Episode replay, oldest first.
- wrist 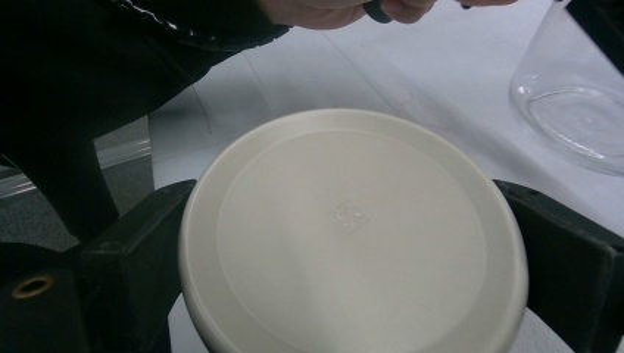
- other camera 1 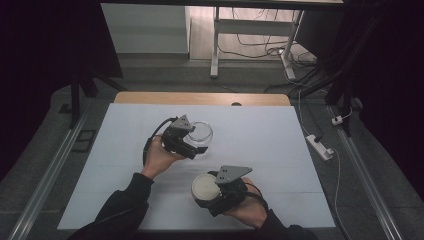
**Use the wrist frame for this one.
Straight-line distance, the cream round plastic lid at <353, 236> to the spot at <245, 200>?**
roughly 27 millimetres

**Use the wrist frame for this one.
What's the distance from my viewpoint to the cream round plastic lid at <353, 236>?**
Around 73 millimetres.

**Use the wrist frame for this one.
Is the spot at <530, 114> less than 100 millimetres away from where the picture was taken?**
nope

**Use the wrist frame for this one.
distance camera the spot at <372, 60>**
I'd estimate 329 millimetres.

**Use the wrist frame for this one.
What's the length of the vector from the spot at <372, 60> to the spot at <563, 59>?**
That's roughly 176 millimetres.

